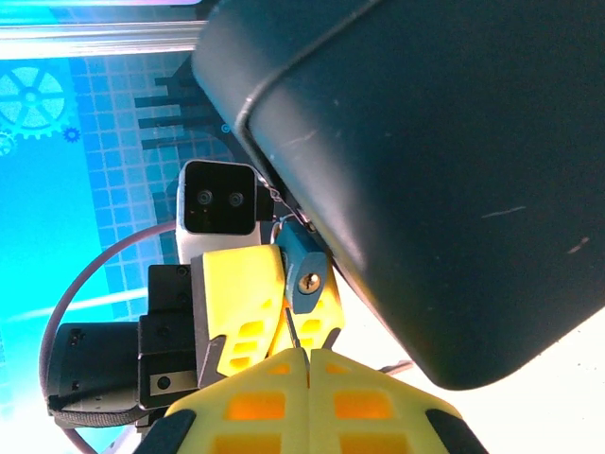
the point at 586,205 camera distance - 7 centimeters
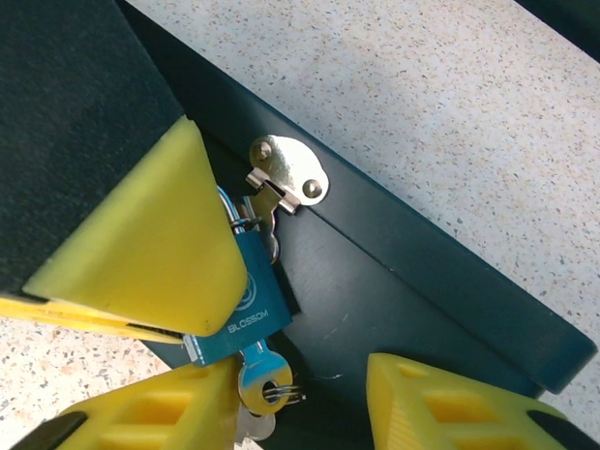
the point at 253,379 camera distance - 9 centimeters
